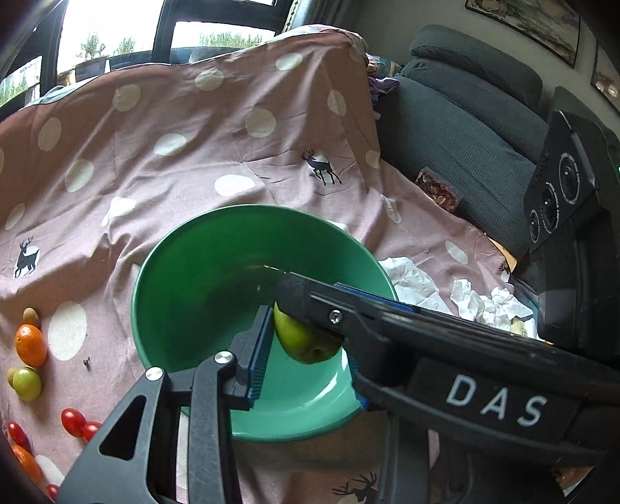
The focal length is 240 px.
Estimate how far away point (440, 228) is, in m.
0.496
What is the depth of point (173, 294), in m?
0.185
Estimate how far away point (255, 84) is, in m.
0.436
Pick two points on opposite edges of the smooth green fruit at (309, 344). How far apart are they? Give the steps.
True span: about 3.1 cm
Endpoints: (274, 324), (330, 357)
Span in pixels = sqrt((330 - 274)^2 + (357 - 324)^2) = 65 px
